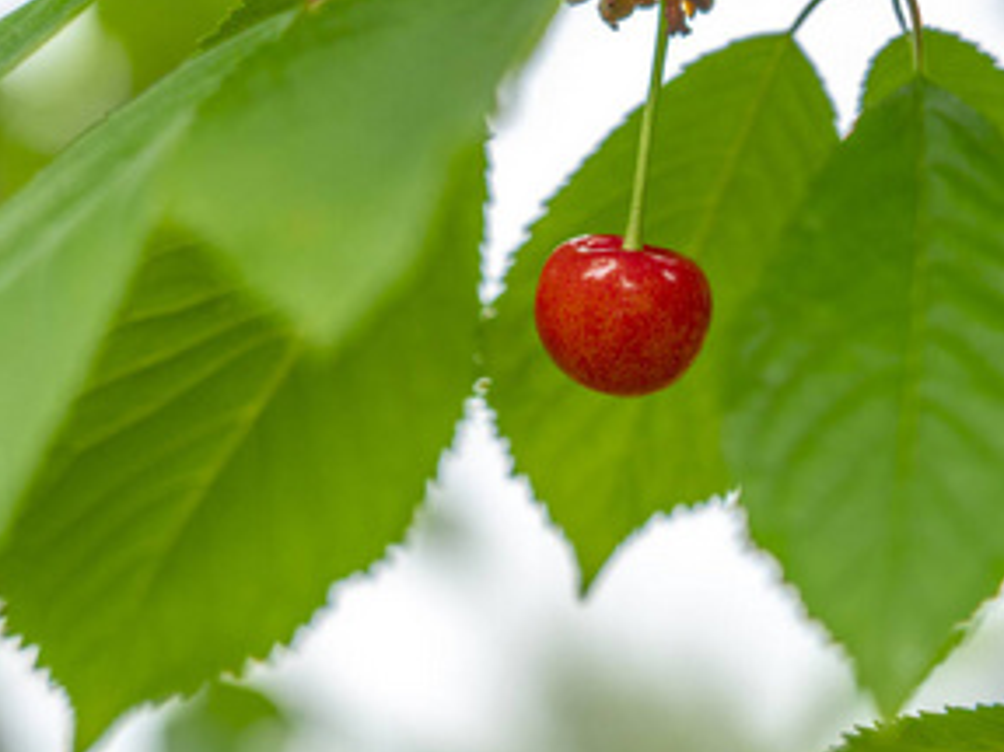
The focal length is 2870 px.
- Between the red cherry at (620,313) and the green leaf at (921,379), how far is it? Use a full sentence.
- Measured in 3D, the distance from the green leaf at (921,379) to the red cherry at (620,313) is 4.1 centimetres.
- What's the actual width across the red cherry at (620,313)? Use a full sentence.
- The real width of the red cherry at (620,313) is roughly 2.0 centimetres.
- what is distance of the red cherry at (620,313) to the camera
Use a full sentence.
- The distance from the camera to the red cherry at (620,313) is 33.6 centimetres.
